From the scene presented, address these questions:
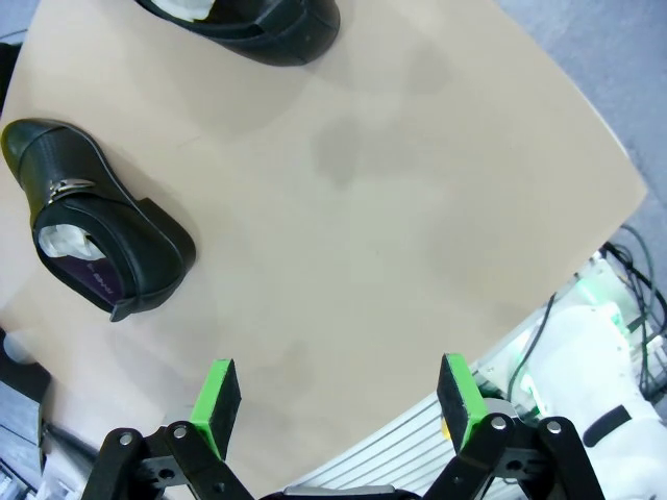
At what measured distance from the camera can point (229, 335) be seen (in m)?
0.378

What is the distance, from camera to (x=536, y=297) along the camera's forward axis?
31.3 cm

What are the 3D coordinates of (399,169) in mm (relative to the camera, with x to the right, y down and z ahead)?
(51, -68, 284)

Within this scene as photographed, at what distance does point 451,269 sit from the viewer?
12.32 inches

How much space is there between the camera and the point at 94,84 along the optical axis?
28.0 centimetres

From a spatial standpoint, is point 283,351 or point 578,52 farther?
point 578,52

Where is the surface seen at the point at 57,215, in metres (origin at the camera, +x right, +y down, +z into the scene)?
(-0.219, -0.033, 0.243)

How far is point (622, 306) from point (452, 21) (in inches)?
17.01

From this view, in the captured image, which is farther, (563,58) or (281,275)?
(563,58)

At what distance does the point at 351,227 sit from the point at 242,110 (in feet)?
0.428

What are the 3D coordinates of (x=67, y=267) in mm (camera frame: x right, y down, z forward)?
(-236, 9, 277)

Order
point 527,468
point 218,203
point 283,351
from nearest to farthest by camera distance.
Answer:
point 527,468, point 218,203, point 283,351

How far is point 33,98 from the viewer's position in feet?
0.950

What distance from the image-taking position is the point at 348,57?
0.252 metres

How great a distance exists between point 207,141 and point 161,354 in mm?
262

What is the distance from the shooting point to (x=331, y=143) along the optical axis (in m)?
0.282

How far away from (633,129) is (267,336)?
4.318ft

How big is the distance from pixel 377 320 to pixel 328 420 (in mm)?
157

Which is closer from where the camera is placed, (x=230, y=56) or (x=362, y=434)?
(x=230, y=56)

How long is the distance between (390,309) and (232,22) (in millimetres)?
264

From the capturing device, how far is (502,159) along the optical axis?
26.8 cm

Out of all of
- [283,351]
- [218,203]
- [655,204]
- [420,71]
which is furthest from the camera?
[655,204]

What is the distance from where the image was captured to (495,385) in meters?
0.510
